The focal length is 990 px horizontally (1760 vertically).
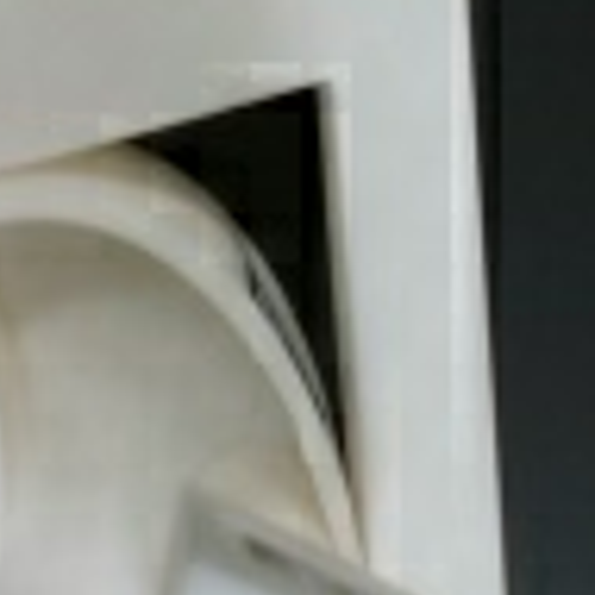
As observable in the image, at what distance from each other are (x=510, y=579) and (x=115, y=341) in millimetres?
78

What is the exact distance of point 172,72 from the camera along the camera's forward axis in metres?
0.139

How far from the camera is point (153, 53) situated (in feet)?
0.453

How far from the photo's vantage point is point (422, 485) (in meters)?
0.149

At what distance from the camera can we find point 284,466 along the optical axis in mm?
163

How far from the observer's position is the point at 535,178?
0.177 metres

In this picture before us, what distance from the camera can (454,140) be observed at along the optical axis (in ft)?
0.470

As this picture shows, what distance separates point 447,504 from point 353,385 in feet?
0.058

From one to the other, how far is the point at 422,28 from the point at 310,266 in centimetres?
4.2

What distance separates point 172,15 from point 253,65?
0.012m

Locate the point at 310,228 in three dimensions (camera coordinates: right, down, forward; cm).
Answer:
(0.2, -0.7, 17.4)

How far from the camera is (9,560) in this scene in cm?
16.7

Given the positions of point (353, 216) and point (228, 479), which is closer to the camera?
point (353, 216)

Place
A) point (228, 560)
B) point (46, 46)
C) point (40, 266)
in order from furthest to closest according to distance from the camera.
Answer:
point (40, 266) → point (46, 46) → point (228, 560)

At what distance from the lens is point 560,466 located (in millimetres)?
184

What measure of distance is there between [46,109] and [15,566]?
0.051 metres

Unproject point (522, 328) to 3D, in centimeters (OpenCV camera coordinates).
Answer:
(4.1, 0.3, 18.0)

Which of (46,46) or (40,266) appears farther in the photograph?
(40,266)

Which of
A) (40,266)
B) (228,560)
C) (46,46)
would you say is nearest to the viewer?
(228,560)

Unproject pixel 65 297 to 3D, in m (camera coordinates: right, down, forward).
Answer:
(-0.038, 0.000, 0.161)

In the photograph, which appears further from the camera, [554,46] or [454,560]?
[554,46]

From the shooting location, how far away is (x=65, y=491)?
0.166m

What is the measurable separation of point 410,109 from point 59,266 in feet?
0.193
